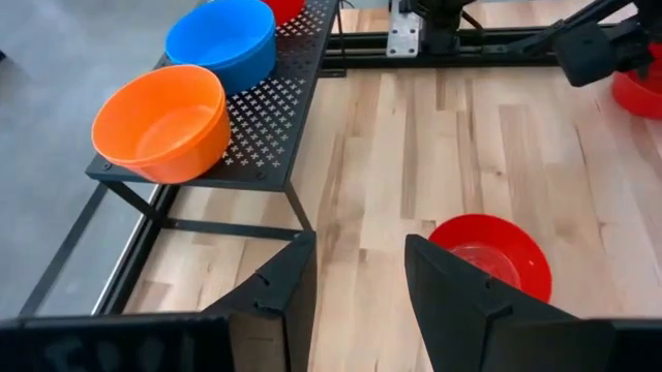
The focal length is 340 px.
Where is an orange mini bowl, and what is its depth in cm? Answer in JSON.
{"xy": [161, 122], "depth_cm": 34.3}
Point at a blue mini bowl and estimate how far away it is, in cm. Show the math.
Position in the image: (221, 39)
Edges: (166, 47), (275, 47)
Apparent size = 275 - 166 = 109 px
True size ~ 11.6 cm
Depth = focal length * true size / apparent size = 340 * 11.6 / 109 = 36.2 cm
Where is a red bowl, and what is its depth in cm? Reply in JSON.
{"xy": [483, 239], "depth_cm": 36.7}
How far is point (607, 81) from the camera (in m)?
0.48
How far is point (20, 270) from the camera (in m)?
1.45
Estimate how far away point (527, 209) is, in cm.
39.2
